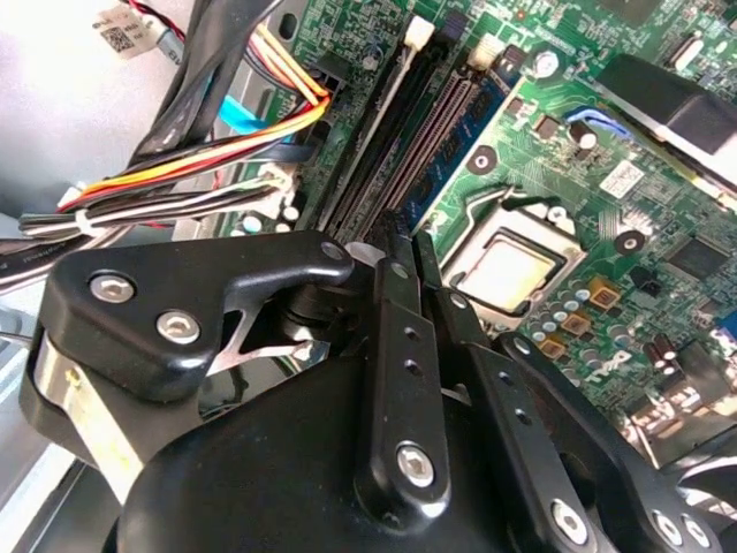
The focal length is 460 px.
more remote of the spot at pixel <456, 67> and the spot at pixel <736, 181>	spot at pixel <456, 67>
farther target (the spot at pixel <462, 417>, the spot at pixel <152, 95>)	spot at pixel <152, 95>
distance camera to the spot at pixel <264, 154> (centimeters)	13.5
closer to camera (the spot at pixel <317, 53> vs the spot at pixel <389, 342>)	spot at pixel <389, 342>
